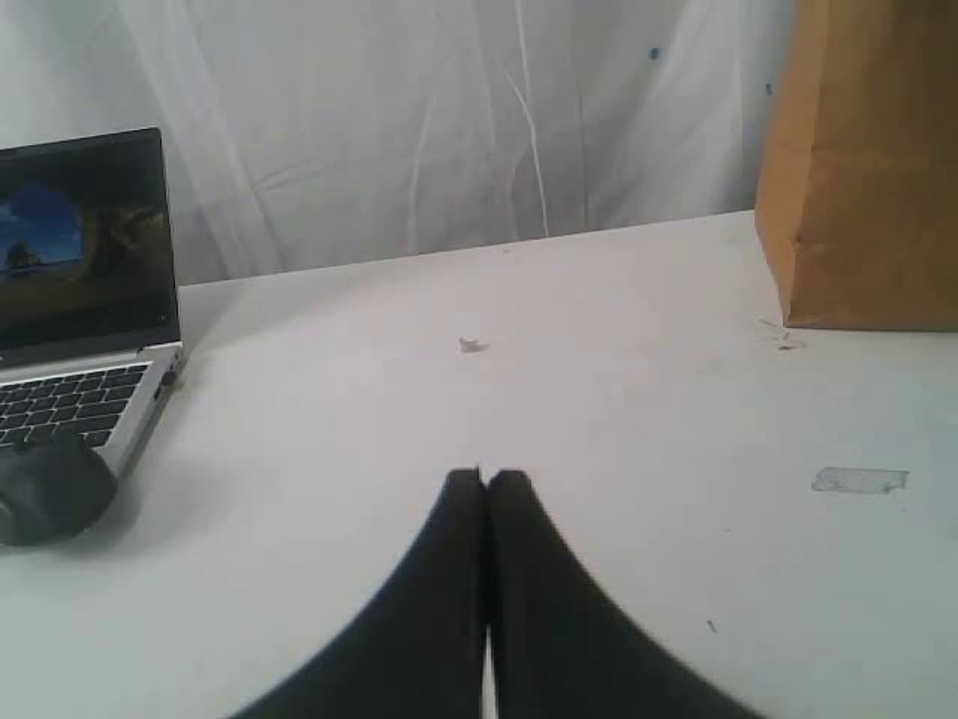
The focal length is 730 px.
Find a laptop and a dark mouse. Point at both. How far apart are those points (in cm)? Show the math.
Laptop: pixel (83, 286), depth ≈ 63.4 cm
Dark mouse: pixel (45, 486), depth ≈ 44.0 cm
Difference across the image ≈ 15.1 cm
Depth difference = 63.4 - 44.0 = 19.4 cm
Distance = √(difference across the image² + depth difference²) = √(15.1² + 19.4²) = 24.6 cm
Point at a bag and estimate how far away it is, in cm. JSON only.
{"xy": [876, 167], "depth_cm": 47.3}
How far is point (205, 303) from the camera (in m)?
0.73
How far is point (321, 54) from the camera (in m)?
0.75
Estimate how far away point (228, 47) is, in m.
0.74
